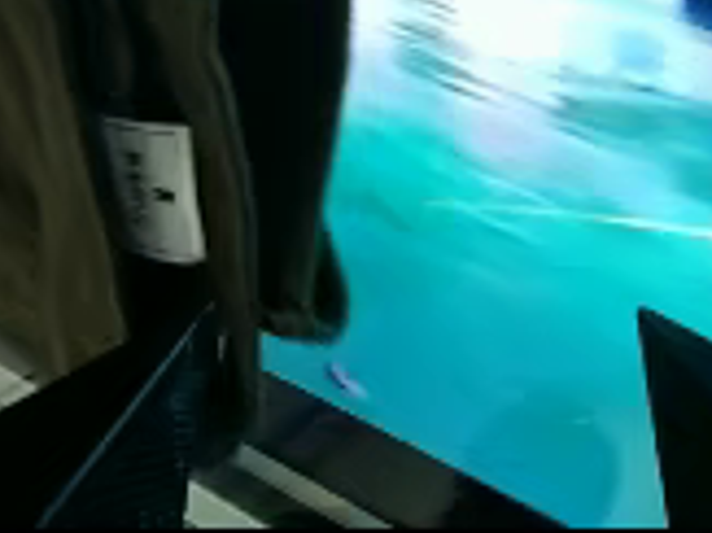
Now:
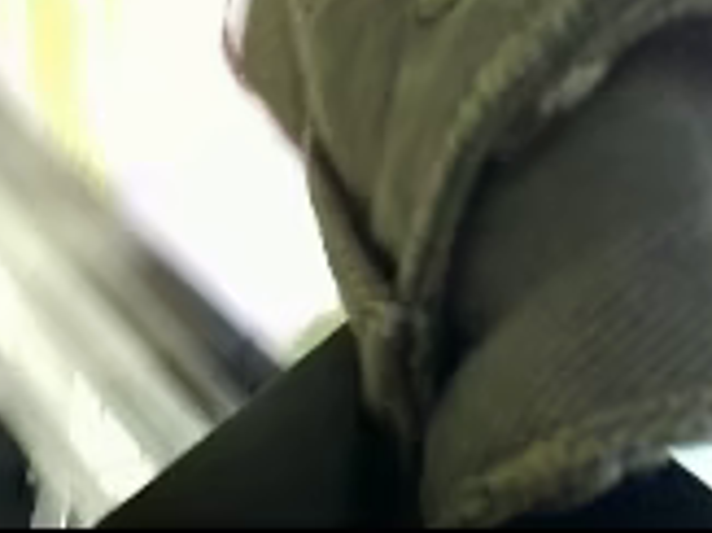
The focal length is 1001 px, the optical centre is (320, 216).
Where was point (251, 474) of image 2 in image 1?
on the gripper
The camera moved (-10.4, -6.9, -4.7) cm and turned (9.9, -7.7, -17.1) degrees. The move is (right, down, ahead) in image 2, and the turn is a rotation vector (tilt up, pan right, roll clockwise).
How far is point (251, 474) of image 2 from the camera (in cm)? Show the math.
Match in image 1: it moves with the camera, so can't triangulate
Depth by eye ≈ 10.9 cm
